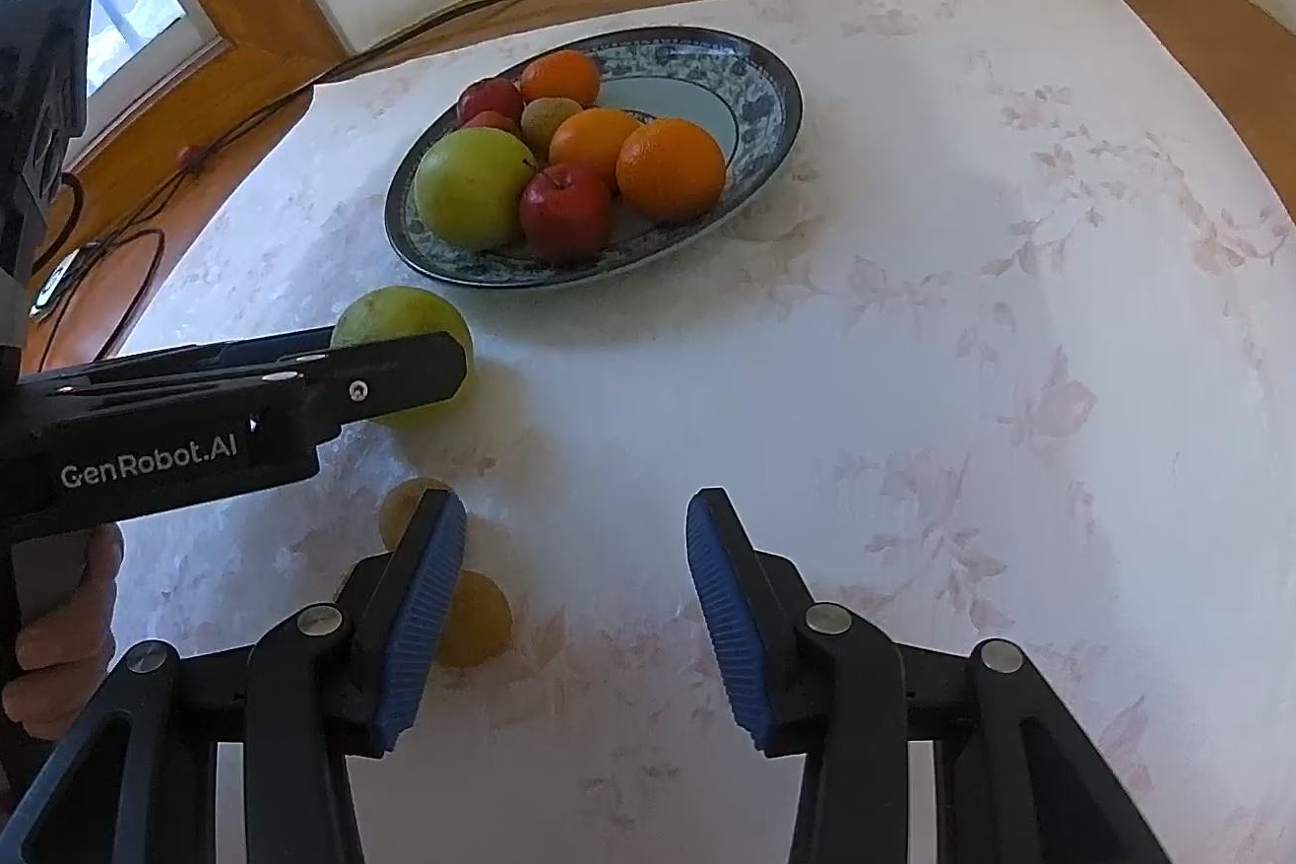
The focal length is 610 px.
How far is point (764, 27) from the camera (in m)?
0.281
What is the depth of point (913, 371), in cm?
14.5
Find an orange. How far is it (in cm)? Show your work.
Pixel: (673, 165)
Edges: (615, 170), (725, 170)
Span in the image = 725 - 615 = 110 px
True span ≈ 3.5 cm
Depth = focal length * true span / span in the image = 610 * 3.5 / 110 = 19.4 cm
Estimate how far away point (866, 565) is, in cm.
12.2
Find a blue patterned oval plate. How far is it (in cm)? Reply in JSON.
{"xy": [716, 80], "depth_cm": 24.6}
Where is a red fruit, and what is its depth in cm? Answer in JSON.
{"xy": [563, 209], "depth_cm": 18.6}
